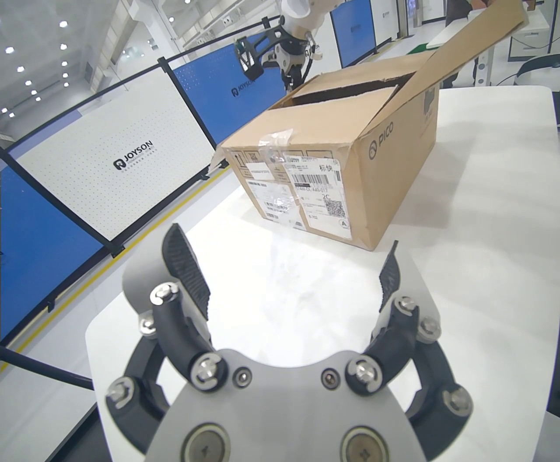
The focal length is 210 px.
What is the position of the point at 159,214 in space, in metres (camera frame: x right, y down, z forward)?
(-1.379, -0.184, 2.262)

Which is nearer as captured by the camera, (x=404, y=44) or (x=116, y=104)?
(x=116, y=104)

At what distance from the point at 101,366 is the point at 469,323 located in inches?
20.35

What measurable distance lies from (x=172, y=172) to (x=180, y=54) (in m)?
1.159

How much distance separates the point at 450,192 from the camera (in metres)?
0.303

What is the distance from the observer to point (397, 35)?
423.1cm

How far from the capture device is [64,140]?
1590 mm

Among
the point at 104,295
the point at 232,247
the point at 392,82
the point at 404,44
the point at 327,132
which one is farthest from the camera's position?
the point at 404,44

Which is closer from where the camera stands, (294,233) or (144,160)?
(294,233)

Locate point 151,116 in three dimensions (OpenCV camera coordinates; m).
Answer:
(-1.299, -1.113, 1.958)

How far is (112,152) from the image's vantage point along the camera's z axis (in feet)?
6.011

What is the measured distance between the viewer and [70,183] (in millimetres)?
1685

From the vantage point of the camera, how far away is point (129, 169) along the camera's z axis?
195.7cm

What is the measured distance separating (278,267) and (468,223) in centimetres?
26.4

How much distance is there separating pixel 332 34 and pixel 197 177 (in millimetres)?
3076

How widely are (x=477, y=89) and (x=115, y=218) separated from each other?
2.637 metres

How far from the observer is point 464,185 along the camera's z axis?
0.302 metres

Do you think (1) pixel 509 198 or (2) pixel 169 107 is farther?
(2) pixel 169 107

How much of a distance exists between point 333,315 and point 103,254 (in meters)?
2.545

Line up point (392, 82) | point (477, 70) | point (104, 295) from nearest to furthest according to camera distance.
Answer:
1. point (392, 82)
2. point (477, 70)
3. point (104, 295)

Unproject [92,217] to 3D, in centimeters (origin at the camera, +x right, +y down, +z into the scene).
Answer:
(-178.5, -13.0, 185.3)

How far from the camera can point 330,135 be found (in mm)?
205

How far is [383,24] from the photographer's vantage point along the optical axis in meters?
3.774
